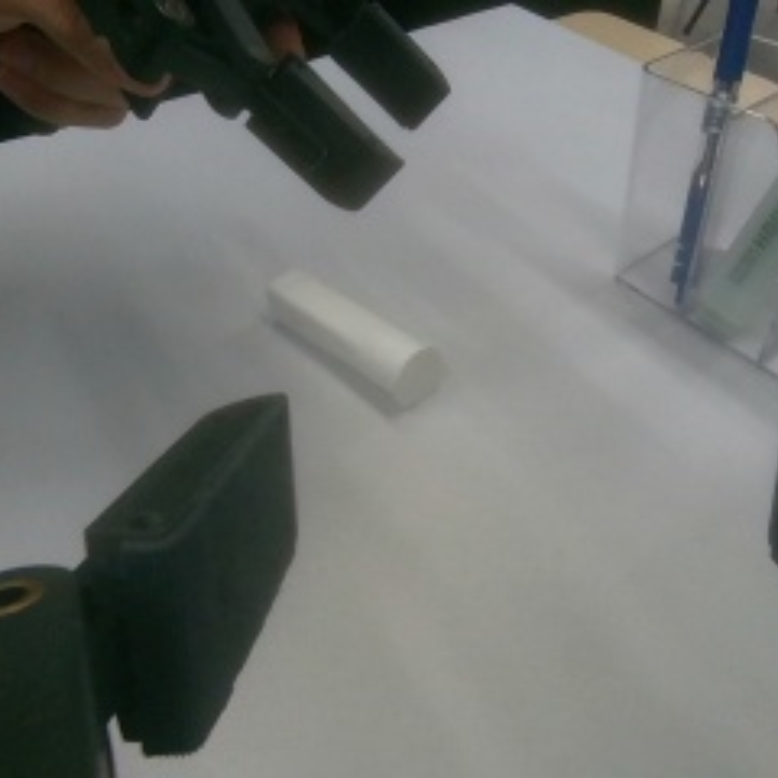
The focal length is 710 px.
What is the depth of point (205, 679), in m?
0.07
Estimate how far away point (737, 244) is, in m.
0.28
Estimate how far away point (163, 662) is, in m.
0.07
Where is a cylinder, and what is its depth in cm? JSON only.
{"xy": [358, 338], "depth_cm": 28.6}
